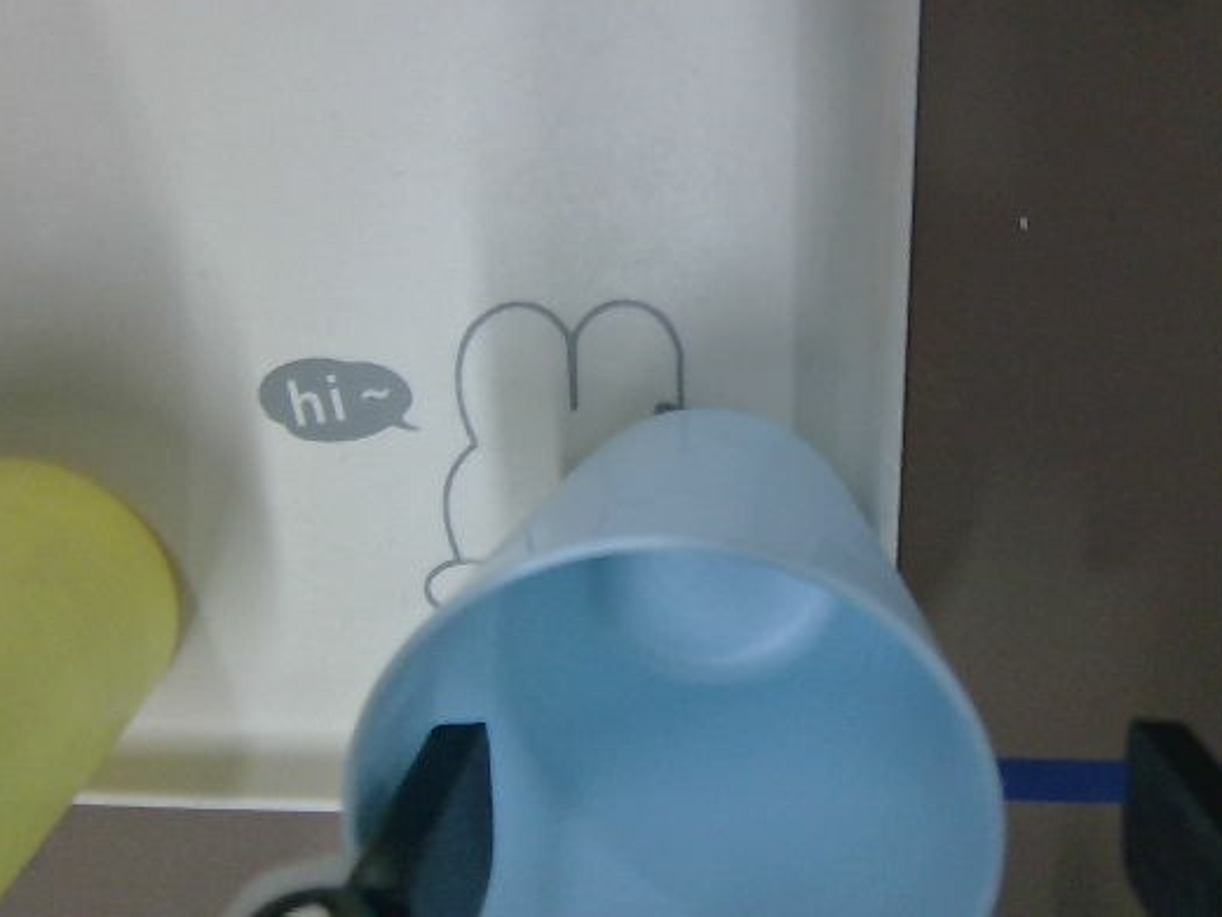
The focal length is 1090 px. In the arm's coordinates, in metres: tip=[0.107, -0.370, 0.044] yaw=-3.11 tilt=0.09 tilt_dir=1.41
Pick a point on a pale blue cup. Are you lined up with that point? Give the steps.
Pale blue cup: pixel (683, 707)
Going straight down, the gripper lands at: (807, 616)
Gap right in the image ≈ -0.022 m
Gap up in the image ≈ -0.012 m
Image right, in the arm's axes = (cos(yaw), sin(yaw)) = (cos(-3.11), sin(-3.11)) = (-1.000, -0.032)
Image up, in the arm's axes = (-sin(yaw), cos(yaw)) = (0.032, -1.000)
Move = gap right × image right + gap up × image up = -0.022 × (-1.000, -0.032) + (-0.012) × (0.032, -1.000) = (0.022, 0.013) m
Target = tip + move = (0.107, -0.370) + (0.022, 0.013) = (0.129, -0.357) m
Length of the move = √(0.022² + 0.013²) = 0.026 m
Lined up (within 0.02 m)? 0.026 ≥ 0.02, so no
